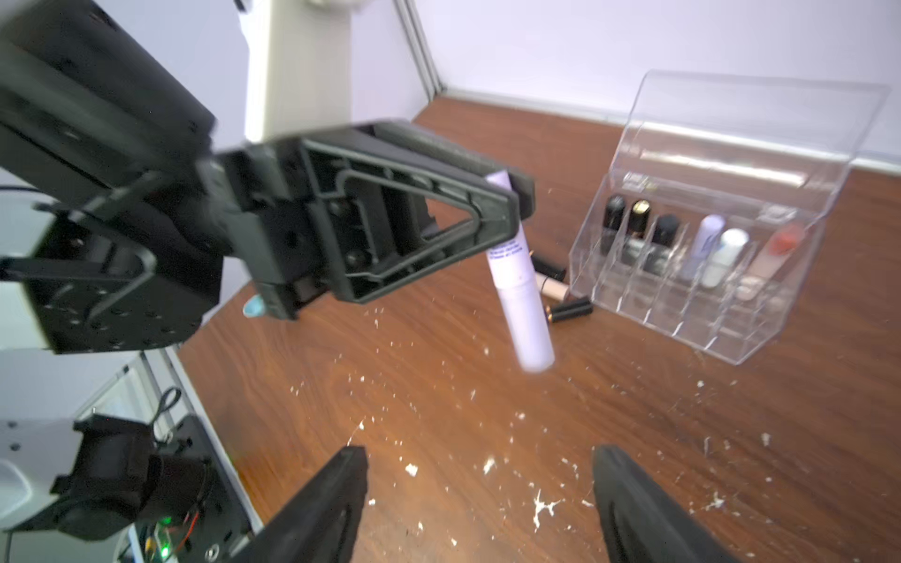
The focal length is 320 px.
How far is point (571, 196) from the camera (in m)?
0.517
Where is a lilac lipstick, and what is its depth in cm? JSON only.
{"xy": [524, 301], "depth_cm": 14.0}
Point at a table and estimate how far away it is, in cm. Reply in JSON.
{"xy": [634, 439], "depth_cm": 30.8}
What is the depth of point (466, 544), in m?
0.297
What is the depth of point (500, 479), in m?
0.319
